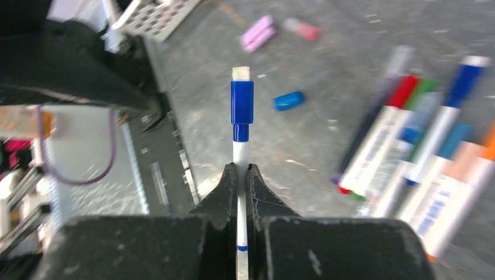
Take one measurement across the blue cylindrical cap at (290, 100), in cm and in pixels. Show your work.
Actual size ≈ 3.5 cm
Edge pixels: (273, 106), (304, 96)
Size in pixels = √((304 − 273)² + (106 − 96)²) = 33 px
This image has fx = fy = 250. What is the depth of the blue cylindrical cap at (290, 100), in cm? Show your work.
Depth = focal length × actual size ÷ size in pixels = 250 × 3.5 ÷ 33 = 26.5 cm
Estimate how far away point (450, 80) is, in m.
0.208
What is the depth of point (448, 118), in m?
0.201
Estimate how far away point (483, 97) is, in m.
0.197
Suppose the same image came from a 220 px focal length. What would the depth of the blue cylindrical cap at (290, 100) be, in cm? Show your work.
Depth = focal length × actual size ÷ size in pixels = 220 × 3.5 ÷ 33 = 23.3 cm
